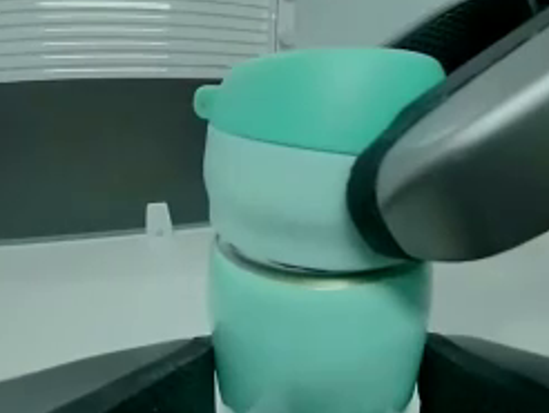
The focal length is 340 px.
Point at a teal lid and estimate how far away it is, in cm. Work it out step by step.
Position in the image: (309, 97)
Opposite edges: (319, 50), (319, 148)
Span in pixels = 148 - 50 = 98 px
Actual span ~ 1.8 cm
Distance = focal length * actual span / span in pixels = 340 * 1.8 / 98 = 6.2 cm
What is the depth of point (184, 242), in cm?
50.2
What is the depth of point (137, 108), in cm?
47.4
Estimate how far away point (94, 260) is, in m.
0.420
